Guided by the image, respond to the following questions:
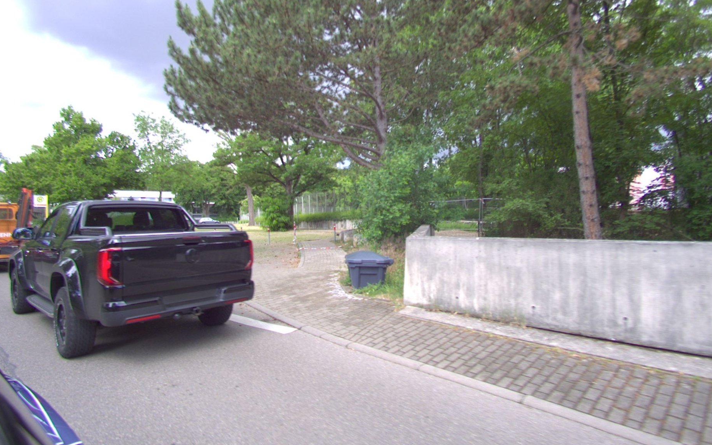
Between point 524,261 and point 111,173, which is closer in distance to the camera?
point 524,261

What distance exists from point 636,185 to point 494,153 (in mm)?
4981

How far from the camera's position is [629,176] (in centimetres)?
1218

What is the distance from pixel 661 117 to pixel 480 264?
1200 centimetres

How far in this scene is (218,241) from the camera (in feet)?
13.0

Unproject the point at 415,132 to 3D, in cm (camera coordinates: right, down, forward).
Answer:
(195, -285, 1267)

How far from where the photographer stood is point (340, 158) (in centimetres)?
3159

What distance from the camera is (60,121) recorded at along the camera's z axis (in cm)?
3642

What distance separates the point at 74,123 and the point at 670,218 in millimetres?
43831

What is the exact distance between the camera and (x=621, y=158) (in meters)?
12.1

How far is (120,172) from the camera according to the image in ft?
120

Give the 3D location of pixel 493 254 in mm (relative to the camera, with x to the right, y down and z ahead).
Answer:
(1734, 395, 4926)

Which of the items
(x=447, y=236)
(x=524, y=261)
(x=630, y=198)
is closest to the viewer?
(x=524, y=261)

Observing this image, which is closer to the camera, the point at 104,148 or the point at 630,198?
the point at 630,198

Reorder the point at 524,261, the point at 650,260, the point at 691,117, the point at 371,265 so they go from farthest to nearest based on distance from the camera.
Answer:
the point at 691,117 → the point at 371,265 → the point at 524,261 → the point at 650,260

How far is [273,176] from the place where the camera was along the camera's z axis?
35419 mm

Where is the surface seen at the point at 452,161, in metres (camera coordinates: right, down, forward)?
(3.45, -2.11, 13.89)

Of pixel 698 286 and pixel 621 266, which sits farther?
pixel 621 266

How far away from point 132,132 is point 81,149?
5812mm

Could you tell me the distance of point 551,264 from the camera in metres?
4.47

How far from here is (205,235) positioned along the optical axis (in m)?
3.87

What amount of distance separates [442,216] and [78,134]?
40.0m

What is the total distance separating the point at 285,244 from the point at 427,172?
8531mm
